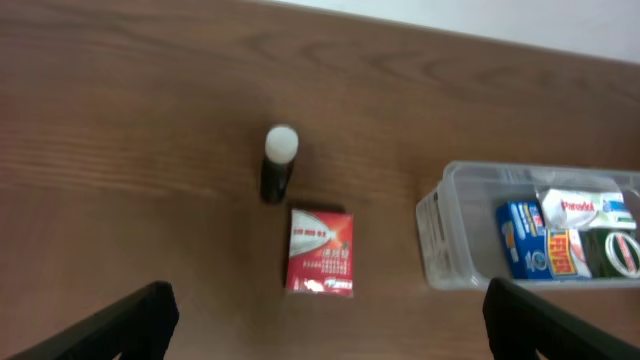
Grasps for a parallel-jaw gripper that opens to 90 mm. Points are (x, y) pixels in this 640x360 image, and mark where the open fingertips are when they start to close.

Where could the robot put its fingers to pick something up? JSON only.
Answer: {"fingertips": [[253, 155], [303, 162]]}

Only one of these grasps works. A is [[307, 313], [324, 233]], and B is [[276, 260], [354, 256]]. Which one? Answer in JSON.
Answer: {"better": "B", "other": "finger_hits_object"}

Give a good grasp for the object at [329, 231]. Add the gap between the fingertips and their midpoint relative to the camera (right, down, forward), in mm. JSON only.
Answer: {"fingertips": [[277, 252], [354, 258]], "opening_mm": 89, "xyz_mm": [-7, 85, 366]}

